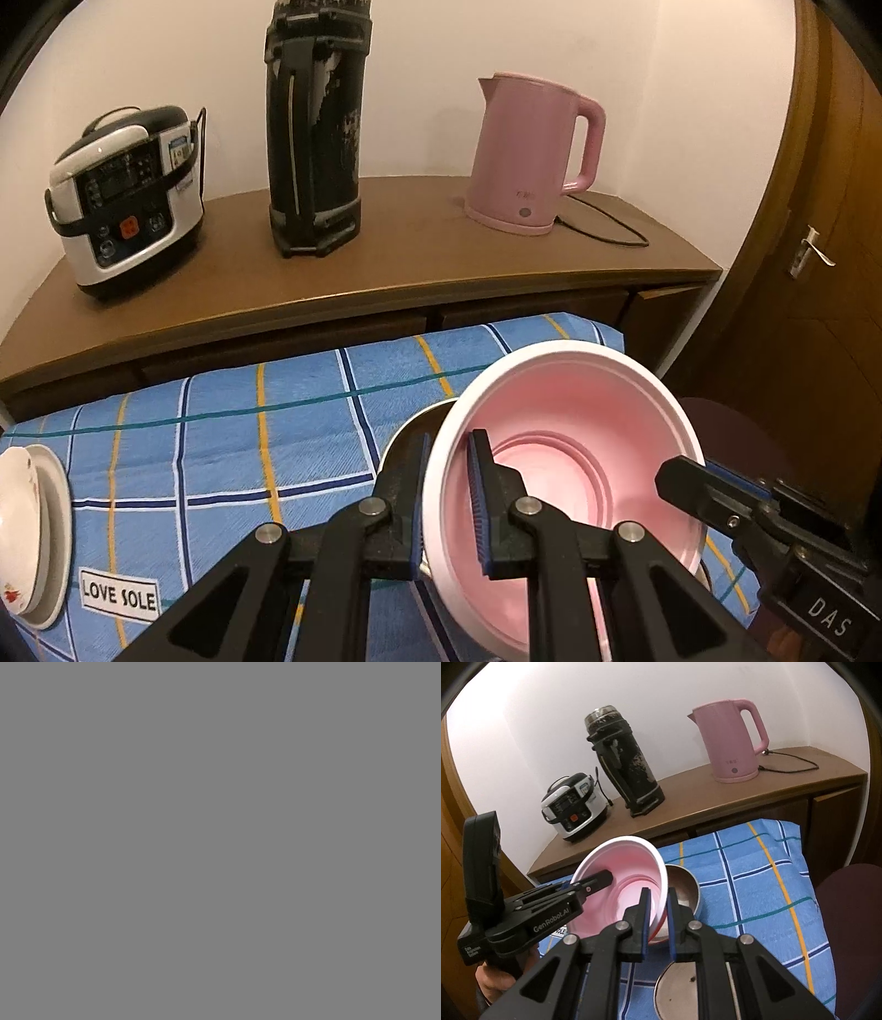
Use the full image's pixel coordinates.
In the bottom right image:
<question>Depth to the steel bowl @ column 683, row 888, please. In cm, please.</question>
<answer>I'd say 23.3 cm.</answer>
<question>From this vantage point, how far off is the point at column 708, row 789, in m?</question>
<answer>Roughly 0.427 m from the viewpoint.</answer>
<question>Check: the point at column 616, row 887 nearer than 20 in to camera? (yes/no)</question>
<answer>yes</answer>
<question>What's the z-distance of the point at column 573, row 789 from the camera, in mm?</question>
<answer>Maybe 462 mm.</answer>
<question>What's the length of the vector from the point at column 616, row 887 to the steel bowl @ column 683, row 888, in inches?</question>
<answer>Roughly 3.7 in.</answer>
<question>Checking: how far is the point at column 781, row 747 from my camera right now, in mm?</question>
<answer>Looks like 497 mm.</answer>
